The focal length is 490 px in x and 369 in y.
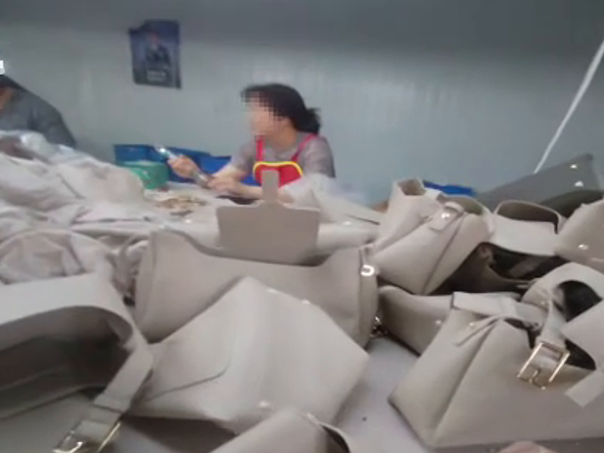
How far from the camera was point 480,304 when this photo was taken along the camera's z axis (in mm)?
481

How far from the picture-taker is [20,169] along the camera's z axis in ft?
3.04

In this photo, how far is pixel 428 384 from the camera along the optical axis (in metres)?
0.44

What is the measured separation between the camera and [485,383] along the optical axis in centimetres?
38.6

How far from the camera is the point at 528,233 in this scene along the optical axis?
28.08 inches

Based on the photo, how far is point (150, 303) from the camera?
0.63 meters
